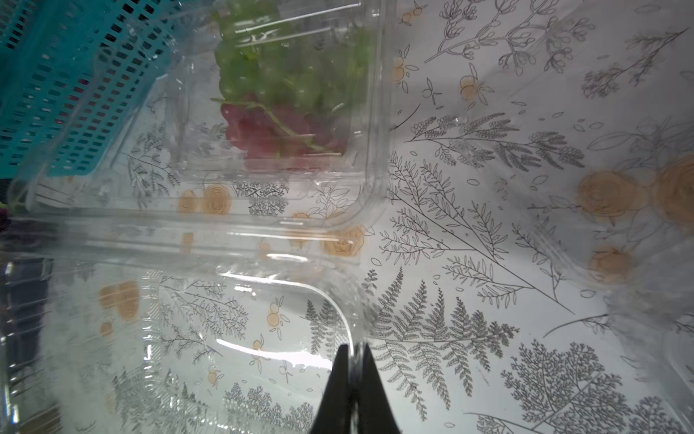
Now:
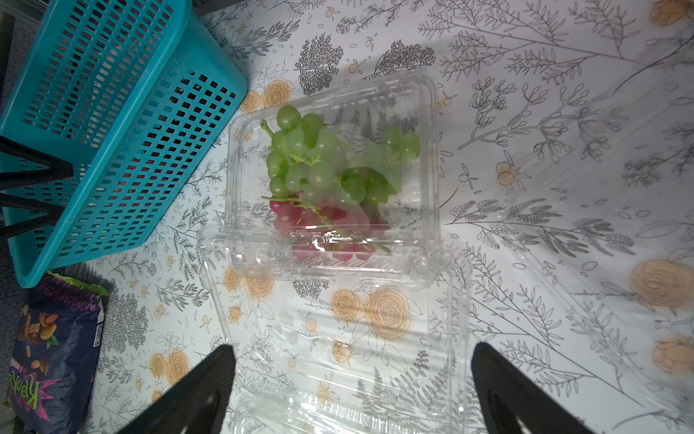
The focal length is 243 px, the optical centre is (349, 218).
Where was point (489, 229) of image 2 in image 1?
[447, 145]
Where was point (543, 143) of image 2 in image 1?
[508, 55]
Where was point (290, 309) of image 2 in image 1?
[245, 234]
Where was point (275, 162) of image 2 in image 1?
[226, 56]
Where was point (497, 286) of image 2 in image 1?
[450, 203]
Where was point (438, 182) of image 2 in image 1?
[401, 99]
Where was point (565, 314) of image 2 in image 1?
[512, 228]
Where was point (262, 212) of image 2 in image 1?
[220, 133]
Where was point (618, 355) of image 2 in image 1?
[557, 266]
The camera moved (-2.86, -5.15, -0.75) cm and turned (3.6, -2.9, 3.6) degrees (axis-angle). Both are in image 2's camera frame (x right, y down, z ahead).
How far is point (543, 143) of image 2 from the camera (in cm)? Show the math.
Match in image 1: (508, 55)
Lens distortion: small, but non-square pixels can throw off triangulation
Estimated depth ~ 17.8 cm
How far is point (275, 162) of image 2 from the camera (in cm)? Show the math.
Match in image 1: (226, 56)
Lens distortion: small, but non-square pixels can throw off triangulation
Estimated depth ~ 19.6 cm
